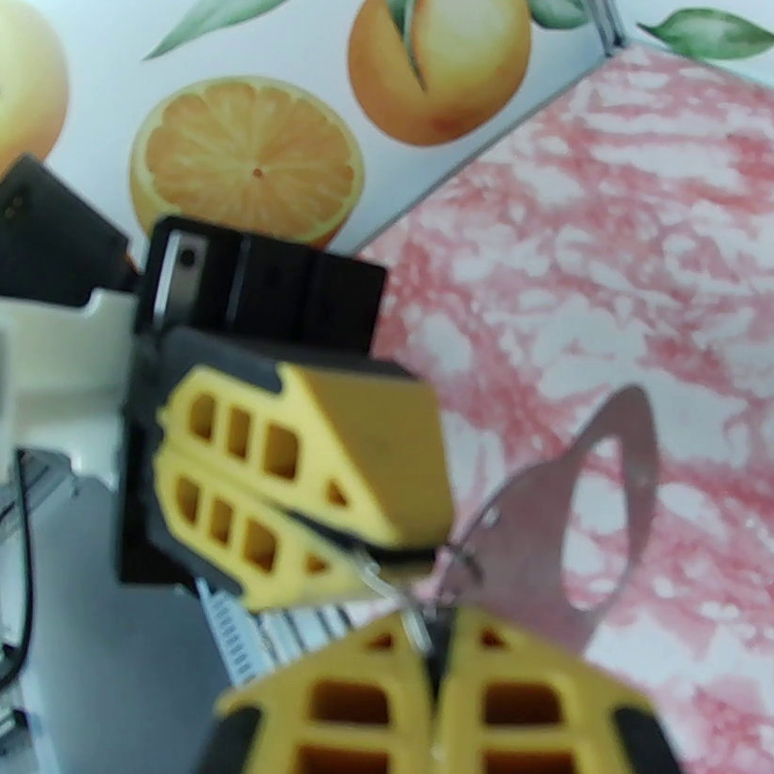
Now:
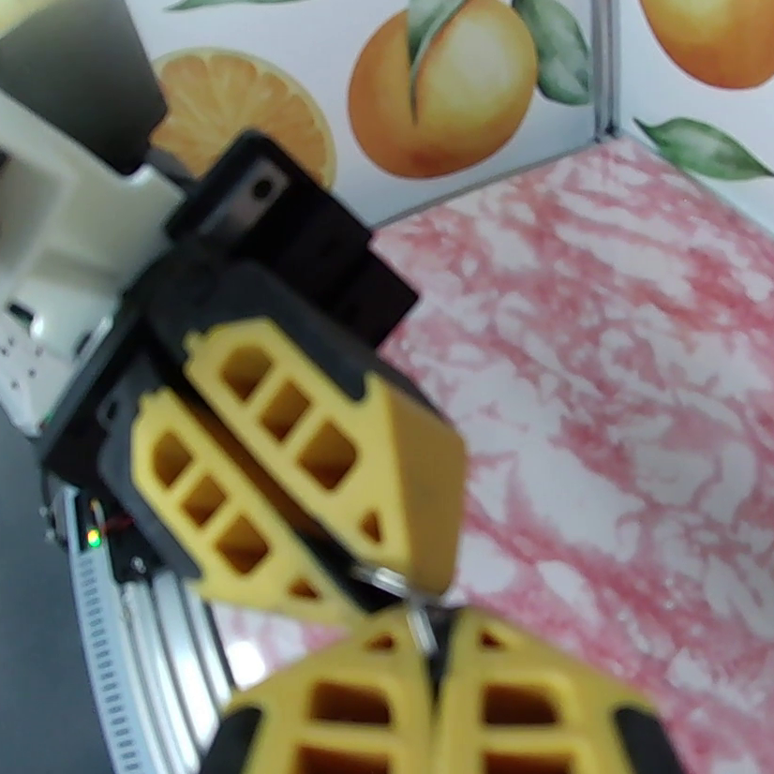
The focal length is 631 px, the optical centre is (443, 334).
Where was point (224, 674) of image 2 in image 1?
hidden
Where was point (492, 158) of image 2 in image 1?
[511, 102]
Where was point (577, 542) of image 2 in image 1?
[689, 458]
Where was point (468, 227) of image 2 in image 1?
[506, 175]
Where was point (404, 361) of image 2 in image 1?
[477, 323]
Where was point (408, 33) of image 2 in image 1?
[388, 7]
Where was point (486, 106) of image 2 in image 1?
[489, 53]
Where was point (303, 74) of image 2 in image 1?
[300, 77]
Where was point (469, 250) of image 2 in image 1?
[514, 197]
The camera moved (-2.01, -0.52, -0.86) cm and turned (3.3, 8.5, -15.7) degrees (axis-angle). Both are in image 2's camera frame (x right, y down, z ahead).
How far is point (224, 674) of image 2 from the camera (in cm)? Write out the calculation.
Same point in image 1: hidden, so can't triangulate
Depth by eye ≈ 41.4 cm
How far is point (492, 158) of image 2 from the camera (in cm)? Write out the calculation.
Same point in image 1: (511, 102)
Lens distortion: too large to triangulate
Depth by eye ≈ 88.7 cm
